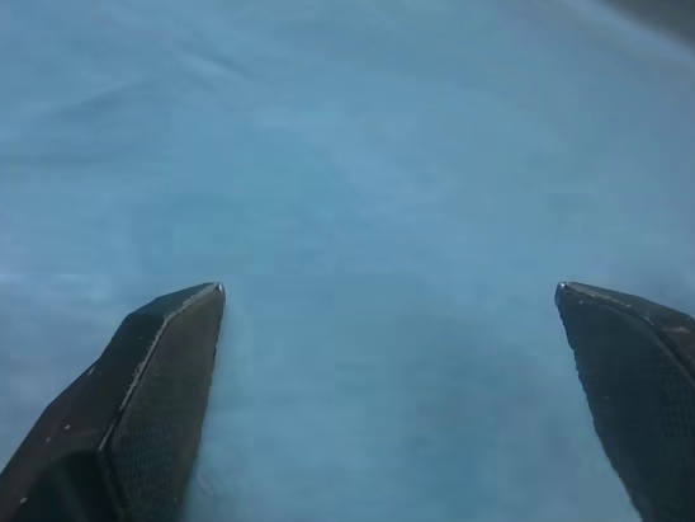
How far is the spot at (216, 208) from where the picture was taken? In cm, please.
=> It's roughly 12.5 cm from the lens.
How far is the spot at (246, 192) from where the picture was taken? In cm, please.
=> It's roughly 13.1 cm from the lens.
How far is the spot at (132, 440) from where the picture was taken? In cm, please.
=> It's roughly 6.4 cm from the lens.
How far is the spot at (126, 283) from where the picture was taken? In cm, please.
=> It's roughly 10.5 cm from the lens.
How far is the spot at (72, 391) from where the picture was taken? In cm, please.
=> It's roughly 6.3 cm from the lens.
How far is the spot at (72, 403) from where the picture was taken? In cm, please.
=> It's roughly 6.2 cm from the lens.
